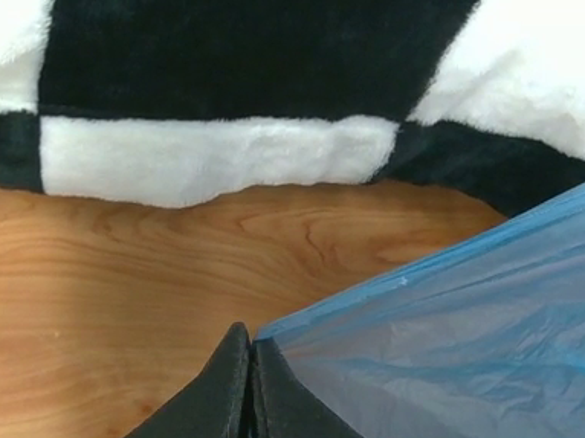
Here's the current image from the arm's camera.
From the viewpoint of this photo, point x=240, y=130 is 25.6 centimeters away.
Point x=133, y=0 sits 20.2 centimeters from the camera.
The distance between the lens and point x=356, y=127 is 28.0 centimeters.
